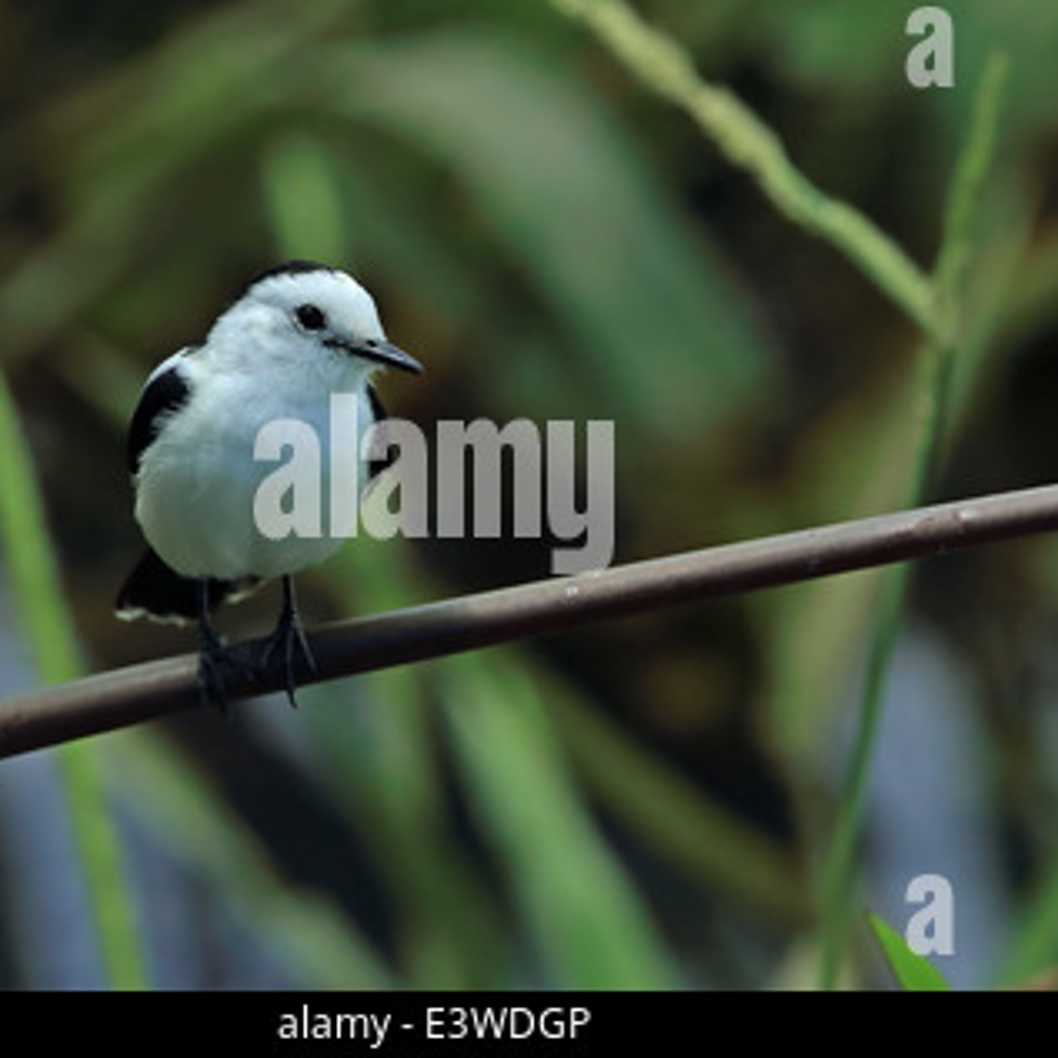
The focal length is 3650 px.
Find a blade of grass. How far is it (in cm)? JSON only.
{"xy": [916, 492], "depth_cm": 79.9}
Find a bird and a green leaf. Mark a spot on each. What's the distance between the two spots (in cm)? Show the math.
Bird: pixel (225, 468), depth ≈ 85.6 cm
Green leaf: pixel (48, 649), depth ≈ 86.0 cm
Offset in the image plane ≈ 6.0 cm
Depth offset = 86.0 − 85.6 = 0.4 cm
Distance = √(offset in the image plane² + depth offset²) = √(6.0² + 0.4²) = 6.0 cm
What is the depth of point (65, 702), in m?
0.716
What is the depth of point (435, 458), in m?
1.280
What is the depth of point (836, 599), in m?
1.276
